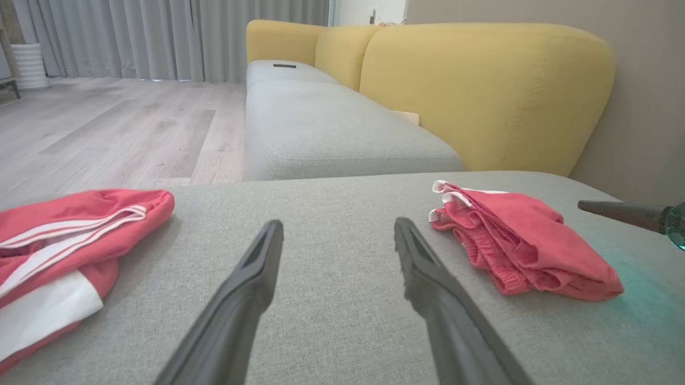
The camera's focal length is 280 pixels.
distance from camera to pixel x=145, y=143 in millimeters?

approx. 1497 millimetres

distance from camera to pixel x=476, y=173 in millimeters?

approx. 568 millimetres

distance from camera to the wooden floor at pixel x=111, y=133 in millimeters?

approx. 1592 millimetres

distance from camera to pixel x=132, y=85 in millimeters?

approx. 2846 millimetres

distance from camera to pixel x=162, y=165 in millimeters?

approx. 1283 millimetres

